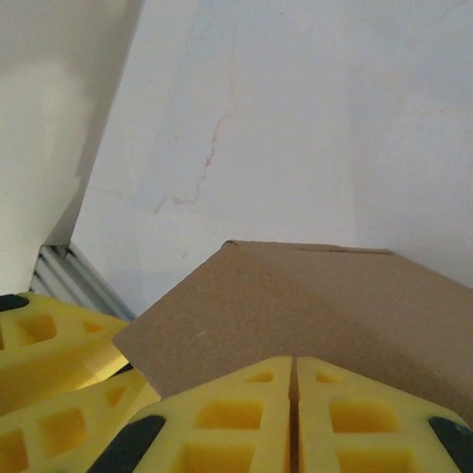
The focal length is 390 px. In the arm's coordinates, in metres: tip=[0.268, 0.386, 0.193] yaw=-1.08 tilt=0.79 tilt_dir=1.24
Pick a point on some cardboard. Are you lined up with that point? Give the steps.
Cardboard: pixel (367, 310)
Spot straight below the gripper: (330, 360)
Offset right in the picture ≈ 0.002 m
Offset up in the picture ≈ 0.012 m
Picture right, in the arm's axes = (cos(yaw), sin(yaw)) = (cos(-1.08), sin(-1.08)) = (0.471, -0.882)
Picture up, in the arm's axes = (-sin(yaw), cos(yaw)) = (0.882, 0.471)
Move = offset right × picture right + offset up × picture up = 0.002 × (0.471, -0.882) + 0.012 × (0.882, 0.471) = (0.012, 0.004) m
Target = tip + move = (0.268, 0.386) + (0.012, 0.004) = (0.280, 0.390) m
Length of the move = √(0.012² + 0.004²) = 0.013 m
Lined up (within 0.02 m)? 0.013 < 0.02, so yes
